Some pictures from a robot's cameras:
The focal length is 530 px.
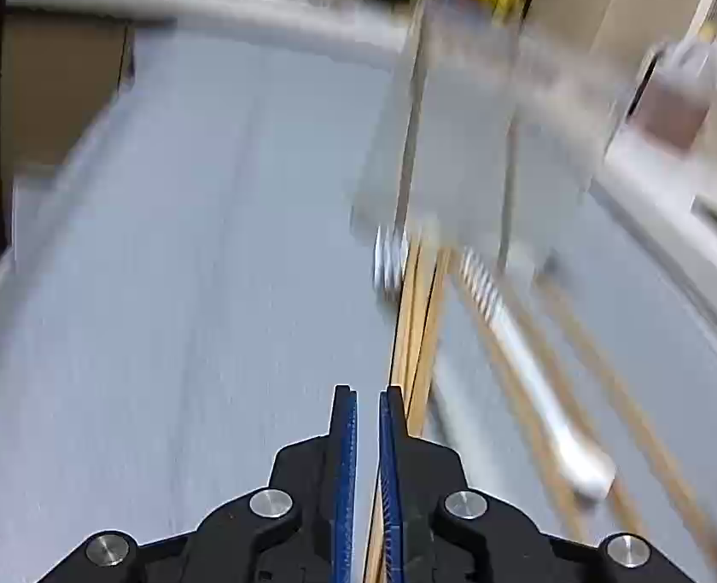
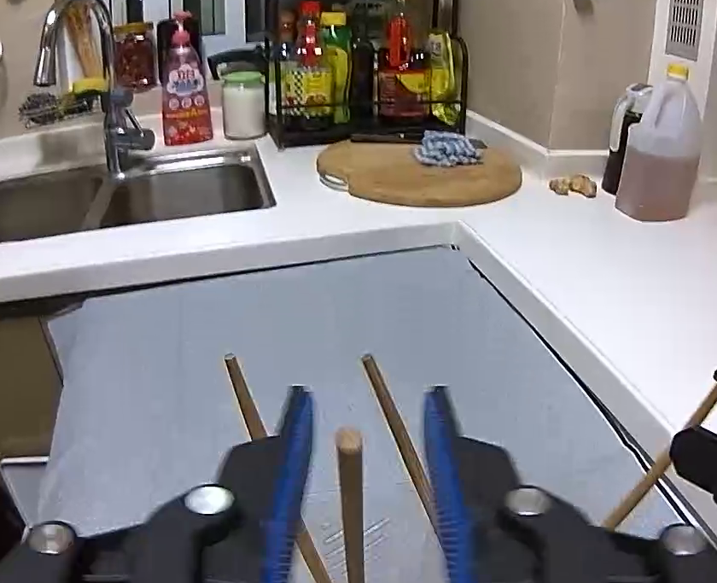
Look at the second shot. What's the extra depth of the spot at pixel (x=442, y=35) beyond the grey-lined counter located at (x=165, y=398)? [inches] 20.6 inches
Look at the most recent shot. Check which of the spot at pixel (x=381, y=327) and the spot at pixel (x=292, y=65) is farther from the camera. The spot at pixel (x=292, y=65)
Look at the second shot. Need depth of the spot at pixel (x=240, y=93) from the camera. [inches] 40.0 inches
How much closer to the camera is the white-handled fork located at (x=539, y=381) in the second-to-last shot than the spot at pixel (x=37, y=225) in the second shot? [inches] 19.8 inches
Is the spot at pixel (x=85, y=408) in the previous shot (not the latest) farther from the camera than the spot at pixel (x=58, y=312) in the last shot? No
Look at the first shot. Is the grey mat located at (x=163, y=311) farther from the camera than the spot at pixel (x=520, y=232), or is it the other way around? The spot at pixel (x=520, y=232)
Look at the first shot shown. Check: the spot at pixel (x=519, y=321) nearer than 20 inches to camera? Yes
